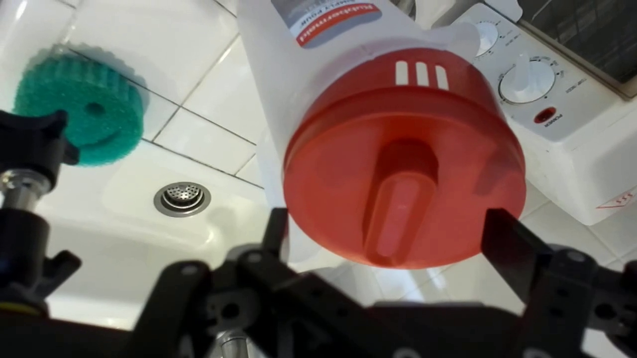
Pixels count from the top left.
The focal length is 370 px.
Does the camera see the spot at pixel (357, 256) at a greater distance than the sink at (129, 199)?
no
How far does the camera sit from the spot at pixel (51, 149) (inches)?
7.4 in
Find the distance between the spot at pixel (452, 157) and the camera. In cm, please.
16.0 cm
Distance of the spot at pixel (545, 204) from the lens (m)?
0.557 m
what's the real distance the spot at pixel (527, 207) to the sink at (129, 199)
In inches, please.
28.1 in
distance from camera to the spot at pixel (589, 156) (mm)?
300 mm
